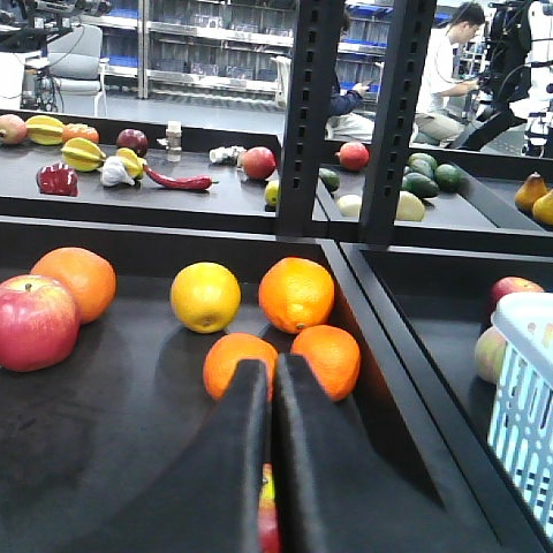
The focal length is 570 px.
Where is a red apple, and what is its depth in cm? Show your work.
Position in the image: (29, 316)
Endpoints: (28, 274), (28, 370)
Size in the image = 370 - 274 = 96 px
Real size ~ 9.7 cm
Distance = focal length * real size / size in the image = 570 * 9.7 / 96 = 57.6 cm
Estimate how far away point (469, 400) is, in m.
0.621
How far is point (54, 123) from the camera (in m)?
1.454
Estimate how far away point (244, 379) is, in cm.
10.5
